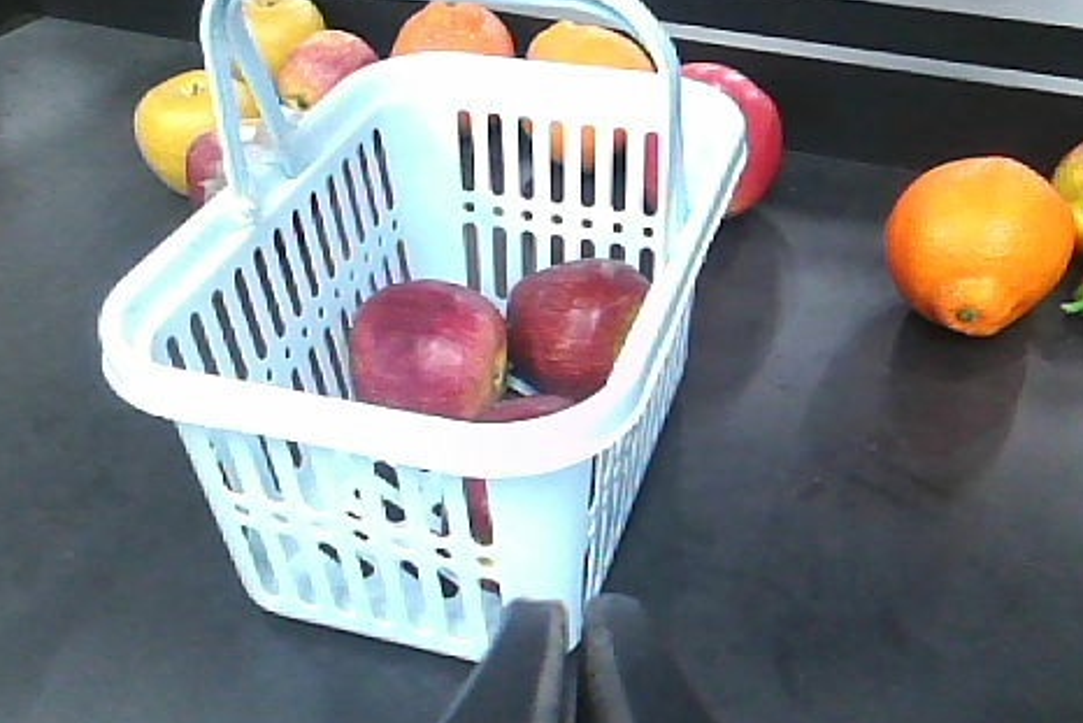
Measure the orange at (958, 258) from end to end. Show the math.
Actual size ≈ 9.2 cm
Edge pixels: (912, 305), (1040, 177)
Size in the image = sqrt((1040 - 912)^2 + (305 - 177)^2) = 181 px
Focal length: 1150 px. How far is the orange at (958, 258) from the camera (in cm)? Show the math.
Depth = focal length * actual size / size in the image = 1150 * 9.2 / 181 = 58.5 cm
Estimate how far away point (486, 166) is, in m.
0.596
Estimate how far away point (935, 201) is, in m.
0.615
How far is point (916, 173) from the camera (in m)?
0.785
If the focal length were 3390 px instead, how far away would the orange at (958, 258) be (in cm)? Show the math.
Depth = focal length * actual size / size in the image = 3390 * 9.2 / 181 = 172.3 cm
